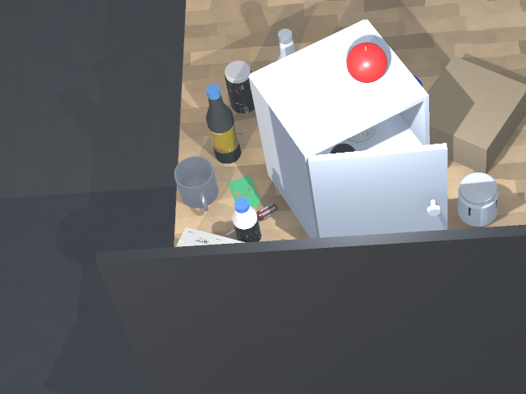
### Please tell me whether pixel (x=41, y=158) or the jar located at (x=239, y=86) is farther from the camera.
pixel (x=41, y=158)

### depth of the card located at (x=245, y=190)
9 feet

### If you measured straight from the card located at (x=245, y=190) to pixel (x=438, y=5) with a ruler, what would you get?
2 feet

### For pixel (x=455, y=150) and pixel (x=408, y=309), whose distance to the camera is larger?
pixel (x=455, y=150)

